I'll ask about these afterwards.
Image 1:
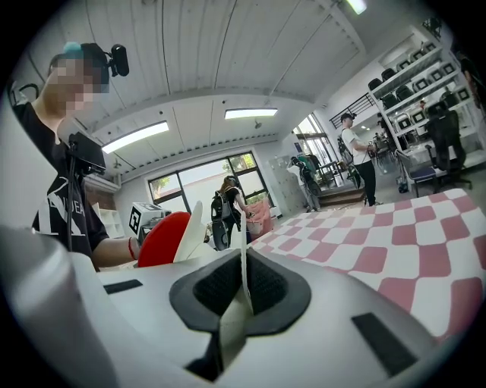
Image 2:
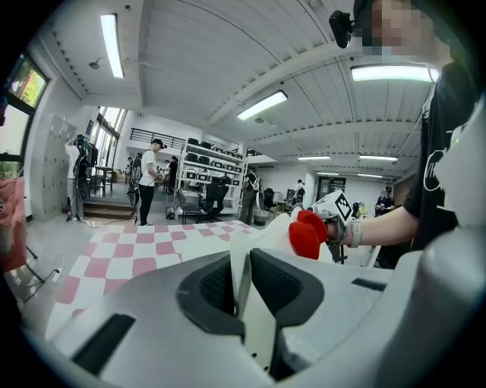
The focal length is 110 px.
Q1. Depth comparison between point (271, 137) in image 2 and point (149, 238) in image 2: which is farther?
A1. I'd go with point (271, 137) in image 2.

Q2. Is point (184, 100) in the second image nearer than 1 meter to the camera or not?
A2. No.

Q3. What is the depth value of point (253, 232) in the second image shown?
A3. Point (253, 232) in the second image shown sits about 0.66 meters away.

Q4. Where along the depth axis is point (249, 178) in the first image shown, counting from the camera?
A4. Around 3.96 meters.

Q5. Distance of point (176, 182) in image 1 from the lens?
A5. Approximately 3.15 meters.

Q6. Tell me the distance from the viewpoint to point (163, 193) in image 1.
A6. 3.00 meters.

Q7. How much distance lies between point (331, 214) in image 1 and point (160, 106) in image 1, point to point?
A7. It comes to 2.32 meters.

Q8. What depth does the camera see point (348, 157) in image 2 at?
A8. Roughly 3.39 meters from the viewpoint.

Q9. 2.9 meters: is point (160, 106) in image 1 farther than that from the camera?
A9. No.

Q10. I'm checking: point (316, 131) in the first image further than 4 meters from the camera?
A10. Yes.

